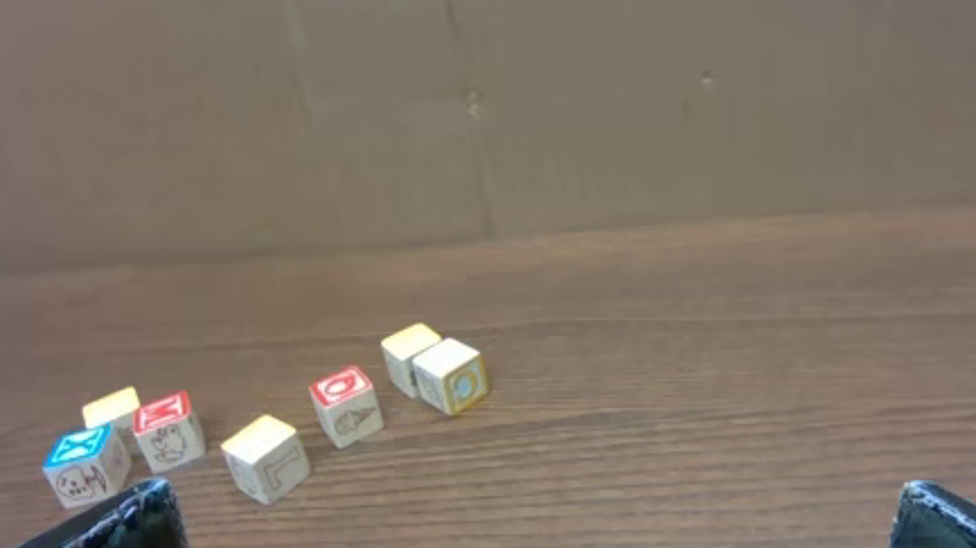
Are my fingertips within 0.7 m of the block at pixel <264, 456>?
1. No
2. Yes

2. Yes

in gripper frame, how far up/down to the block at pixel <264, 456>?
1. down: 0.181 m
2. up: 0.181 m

1. down: 0.181 m

